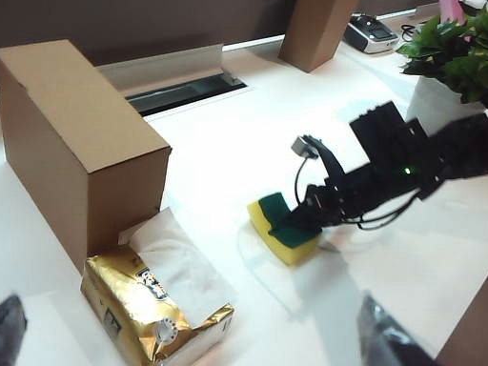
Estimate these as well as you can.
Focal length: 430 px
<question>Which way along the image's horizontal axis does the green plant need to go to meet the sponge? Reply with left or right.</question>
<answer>left</answer>
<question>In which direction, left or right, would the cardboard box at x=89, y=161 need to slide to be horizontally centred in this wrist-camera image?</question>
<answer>right</answer>
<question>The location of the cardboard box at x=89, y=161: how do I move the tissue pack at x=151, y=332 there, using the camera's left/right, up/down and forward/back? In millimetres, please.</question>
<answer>left 56 mm, up 160 mm, back 7 mm</answer>
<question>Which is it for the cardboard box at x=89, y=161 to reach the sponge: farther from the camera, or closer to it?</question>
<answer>farther</answer>
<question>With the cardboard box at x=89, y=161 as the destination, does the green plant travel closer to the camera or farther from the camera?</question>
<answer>closer</answer>
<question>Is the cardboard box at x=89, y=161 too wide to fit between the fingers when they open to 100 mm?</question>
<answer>yes</answer>
